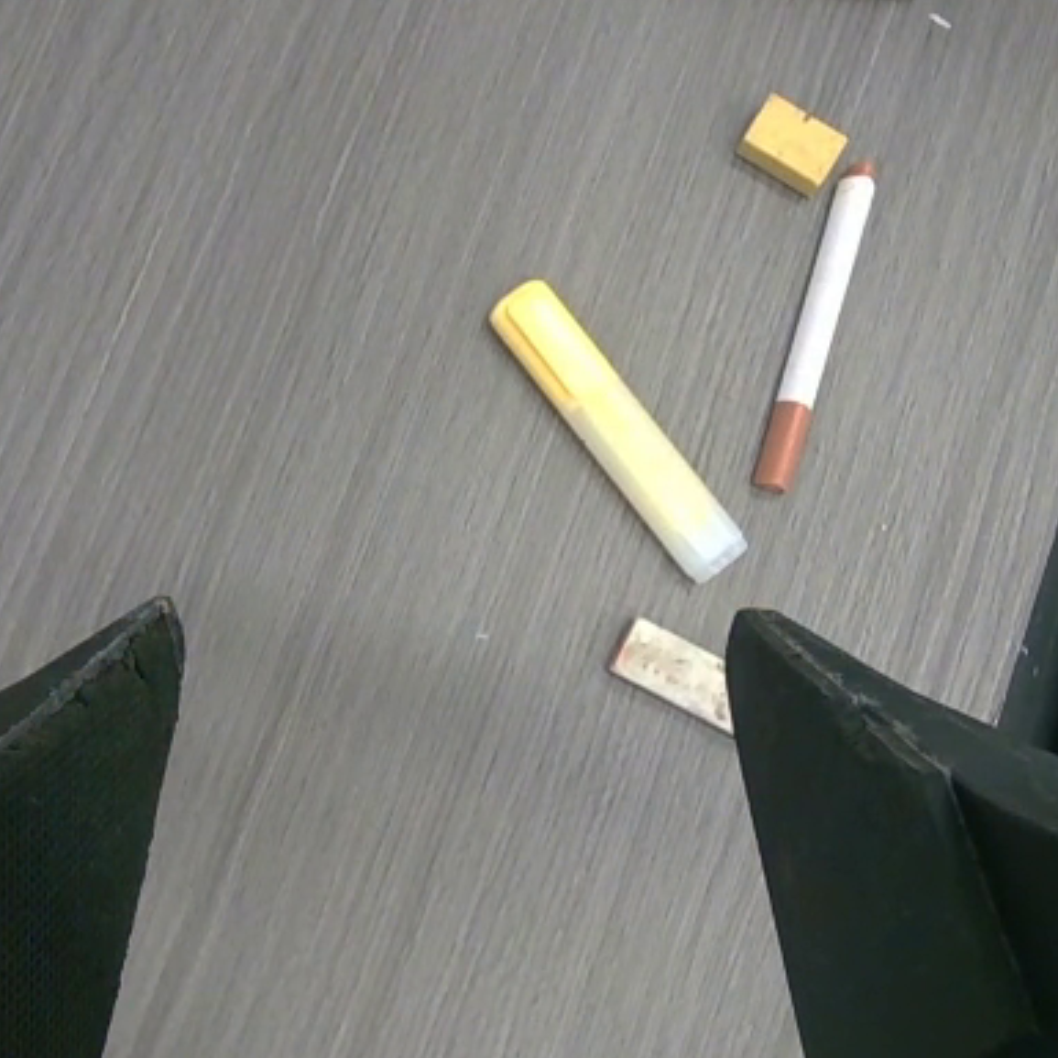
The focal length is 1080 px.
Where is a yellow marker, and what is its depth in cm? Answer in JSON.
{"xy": [531, 320], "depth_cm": 36.6}
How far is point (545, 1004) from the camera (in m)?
0.348
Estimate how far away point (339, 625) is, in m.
0.364
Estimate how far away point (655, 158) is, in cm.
39.1
